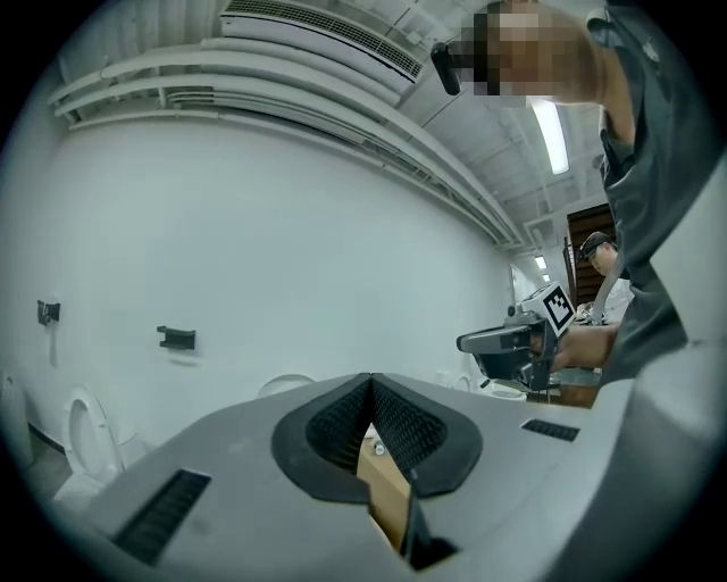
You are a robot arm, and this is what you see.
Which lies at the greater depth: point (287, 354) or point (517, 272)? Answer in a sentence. It's point (517, 272).
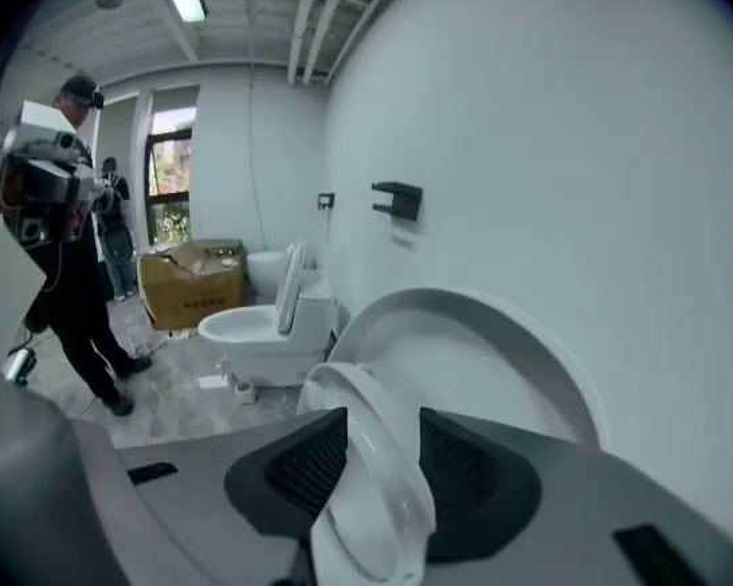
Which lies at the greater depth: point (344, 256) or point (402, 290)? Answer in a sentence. It's point (344, 256).
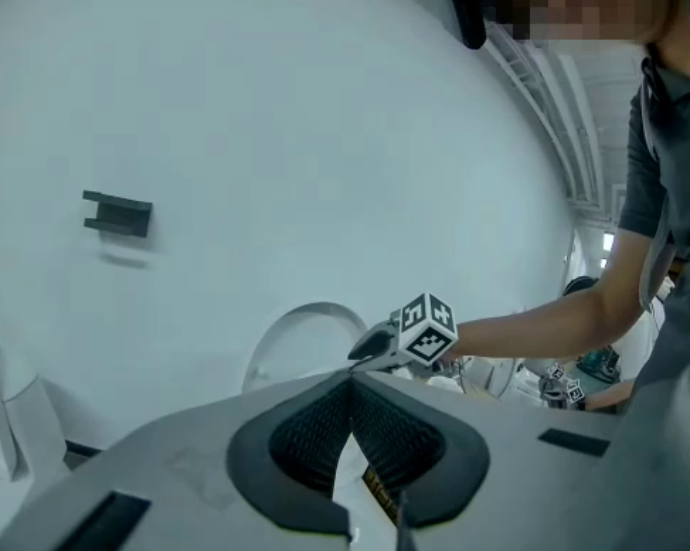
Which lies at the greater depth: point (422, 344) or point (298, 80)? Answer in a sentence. It's point (298, 80).
